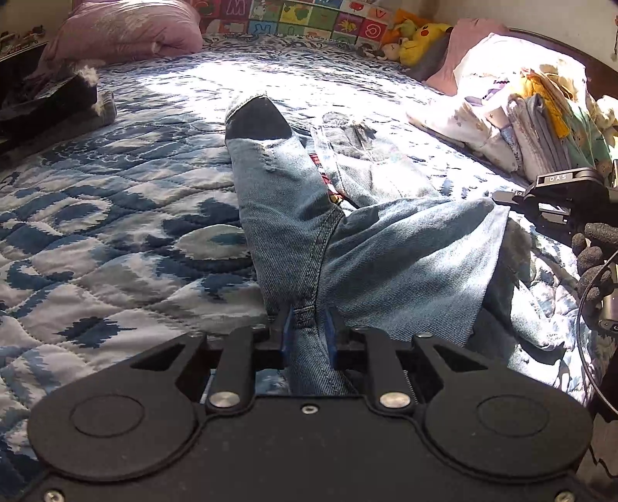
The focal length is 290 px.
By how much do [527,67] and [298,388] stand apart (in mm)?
773

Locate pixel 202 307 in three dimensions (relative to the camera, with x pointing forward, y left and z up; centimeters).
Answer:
(15.6, 6.2, -3.4)

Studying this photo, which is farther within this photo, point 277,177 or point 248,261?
point 277,177

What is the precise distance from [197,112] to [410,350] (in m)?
0.423

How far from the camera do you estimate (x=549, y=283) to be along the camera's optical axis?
0.793ft

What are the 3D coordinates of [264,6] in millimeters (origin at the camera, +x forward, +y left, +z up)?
(1178, 261, 1363)

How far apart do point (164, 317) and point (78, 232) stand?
115 mm

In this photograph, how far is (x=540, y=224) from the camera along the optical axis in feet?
0.869

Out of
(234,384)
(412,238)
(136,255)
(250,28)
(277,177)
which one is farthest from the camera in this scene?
(250,28)

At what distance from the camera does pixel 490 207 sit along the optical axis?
0.232 metres

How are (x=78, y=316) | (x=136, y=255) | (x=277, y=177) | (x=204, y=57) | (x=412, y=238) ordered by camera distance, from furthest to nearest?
(x=204, y=57)
(x=277, y=177)
(x=412, y=238)
(x=136, y=255)
(x=78, y=316)

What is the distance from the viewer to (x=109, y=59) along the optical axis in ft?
2.369

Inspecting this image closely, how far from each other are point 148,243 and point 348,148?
0.778 feet

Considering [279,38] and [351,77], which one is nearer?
[351,77]

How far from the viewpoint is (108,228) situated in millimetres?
181

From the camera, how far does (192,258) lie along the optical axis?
18.0cm

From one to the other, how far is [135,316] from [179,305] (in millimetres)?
28

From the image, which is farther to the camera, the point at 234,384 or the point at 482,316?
the point at 482,316

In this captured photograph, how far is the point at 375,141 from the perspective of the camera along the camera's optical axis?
1.169 ft

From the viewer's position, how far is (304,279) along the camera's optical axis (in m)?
0.165

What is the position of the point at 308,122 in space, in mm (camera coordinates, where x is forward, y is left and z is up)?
(390, 4, 182)

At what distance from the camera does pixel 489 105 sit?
1.534ft

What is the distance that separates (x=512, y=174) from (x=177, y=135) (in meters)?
0.622
